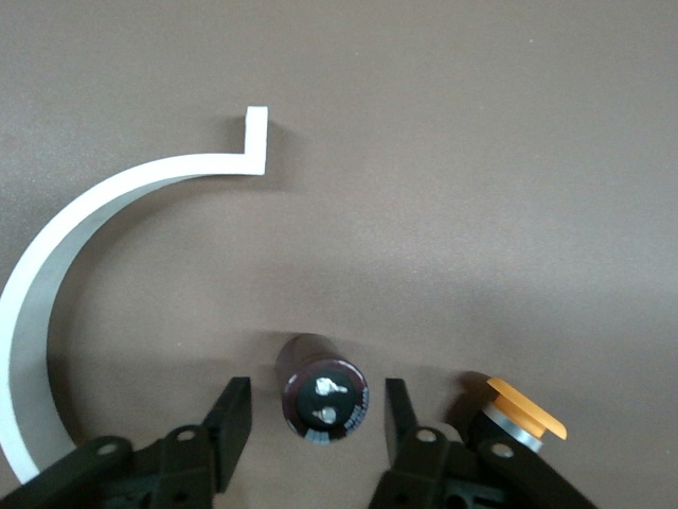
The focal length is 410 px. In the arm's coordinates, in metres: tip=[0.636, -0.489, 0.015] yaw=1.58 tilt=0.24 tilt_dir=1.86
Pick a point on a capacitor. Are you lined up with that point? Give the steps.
Capacitor: at (325, 392)
Where the gripper would land: (316, 414)
Error right in the picture ≈ -0.002 m
Error up in the picture ≈ 0.019 m
Picture right, in the arm's axes = (cos(yaw), sin(yaw)) = (cos(1.58), sin(1.58)) = (-0.009, 1.000)
Picture up, in the arm's axes = (-sin(yaw), cos(yaw)) = (-1.000, -0.009)
Move = error right · picture right + error up · picture up = -0.002 · (-0.009, 1.000) + 0.019 · (-1.000, -0.009) = (-0.019, -0.002) m
New position = tip + move = (0.636, -0.489) + (-0.019, -0.002) = (0.617, -0.491) m
Distance to move = √((-0.019)² + (-0.002)²) = 0.019 m
Lined up (within 0.02 m)? 0.019 < 0.02, so yes
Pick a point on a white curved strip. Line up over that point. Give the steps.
White curved strip: at (34, 437)
Where the gripper would land: (316, 414)
Error right in the picture ≈ -0.100 m
Error up in the picture ≈ 0.001 m
Picture right, in the arm's axes = (cos(yaw), sin(yaw)) = (cos(1.58), sin(1.58)) = (-0.009, 1.000)
Picture up, in the arm's axes = (-sin(yaw), cos(yaw)) = (-1.000, -0.009)
Move = error right · picture right + error up · picture up = -0.100 · (-0.009, 1.000) + 0.001 · (-1.000, -0.009) = (0.000, -0.100) m
New position = tip + move = (0.636, -0.489) + (0.000, -0.100) = (0.636, -0.589) m
Distance to move = √(0.000² + (-0.100)²) = 0.100 m
Already lined up (within 0.02 m)? 0.100 ≥ 0.02, so no
